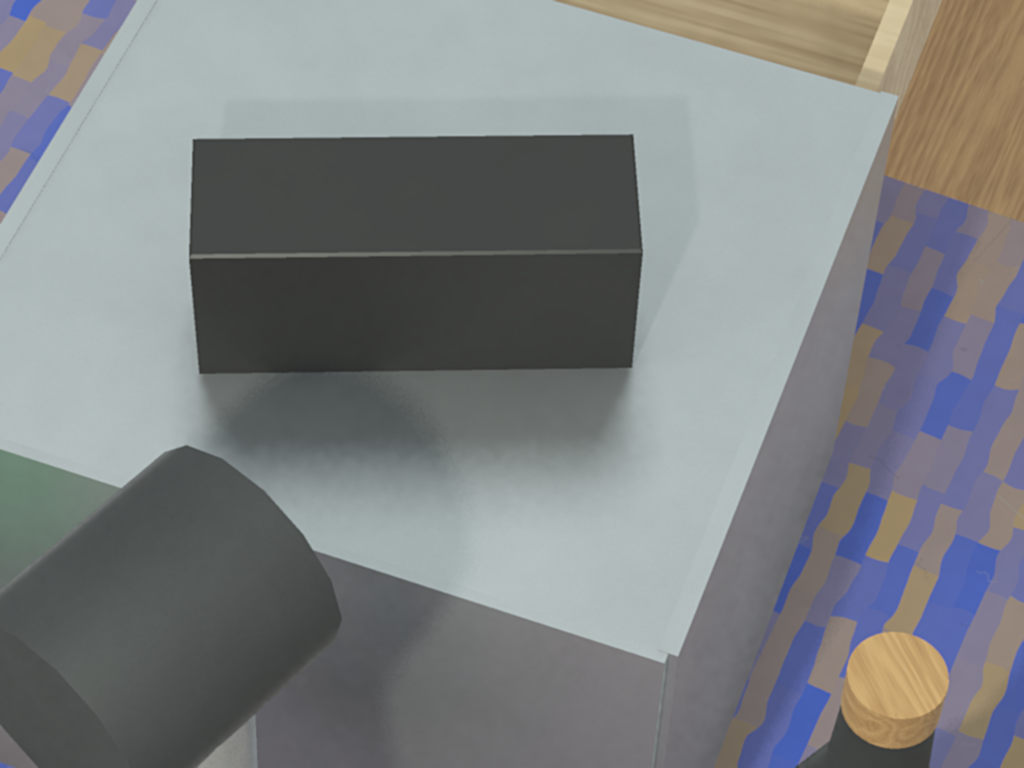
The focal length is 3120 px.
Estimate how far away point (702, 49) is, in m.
1.097
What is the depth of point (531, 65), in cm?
109.0
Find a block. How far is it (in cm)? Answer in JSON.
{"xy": [414, 253], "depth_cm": 96.0}
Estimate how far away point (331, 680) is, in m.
1.024
